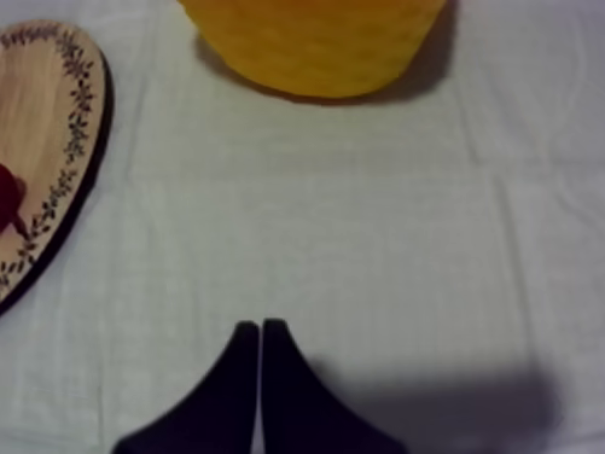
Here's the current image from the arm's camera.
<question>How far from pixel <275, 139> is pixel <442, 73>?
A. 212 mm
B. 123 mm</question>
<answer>B. 123 mm</answer>
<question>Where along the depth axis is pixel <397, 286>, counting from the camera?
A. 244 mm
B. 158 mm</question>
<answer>A. 244 mm</answer>
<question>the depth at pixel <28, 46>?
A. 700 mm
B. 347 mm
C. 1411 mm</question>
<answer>B. 347 mm</answer>
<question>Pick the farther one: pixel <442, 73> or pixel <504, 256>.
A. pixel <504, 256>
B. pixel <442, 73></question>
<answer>B. pixel <442, 73></answer>
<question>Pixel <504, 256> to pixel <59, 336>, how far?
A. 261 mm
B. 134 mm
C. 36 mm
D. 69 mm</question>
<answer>A. 261 mm</answer>
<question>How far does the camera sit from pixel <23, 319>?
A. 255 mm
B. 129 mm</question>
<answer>A. 255 mm</answer>
